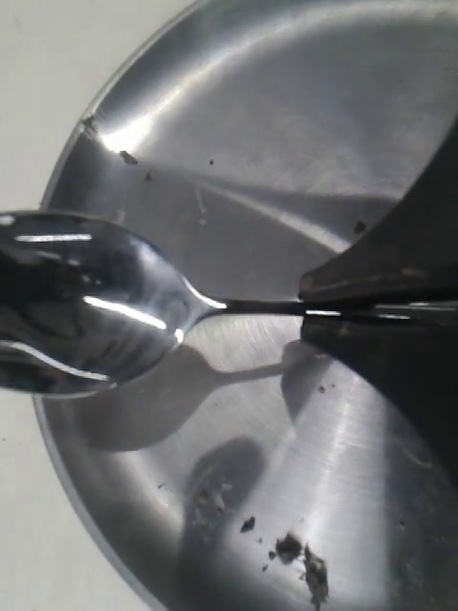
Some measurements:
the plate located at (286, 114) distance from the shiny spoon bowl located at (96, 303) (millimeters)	118
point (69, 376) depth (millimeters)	109
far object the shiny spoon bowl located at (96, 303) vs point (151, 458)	point (151, 458)
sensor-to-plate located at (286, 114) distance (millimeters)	183
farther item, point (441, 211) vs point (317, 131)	point (317, 131)
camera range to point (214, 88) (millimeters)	190
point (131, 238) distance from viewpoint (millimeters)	115
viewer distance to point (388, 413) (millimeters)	154
